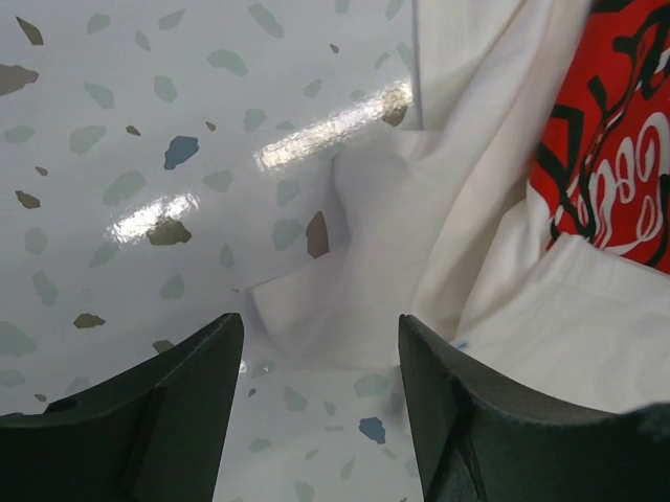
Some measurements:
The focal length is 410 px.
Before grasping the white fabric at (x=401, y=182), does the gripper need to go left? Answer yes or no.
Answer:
no
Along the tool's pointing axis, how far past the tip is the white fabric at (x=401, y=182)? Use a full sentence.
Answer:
Measured along the approach axis, the fingertips are short of the white fabric at (x=401, y=182) by 52 millimetres.
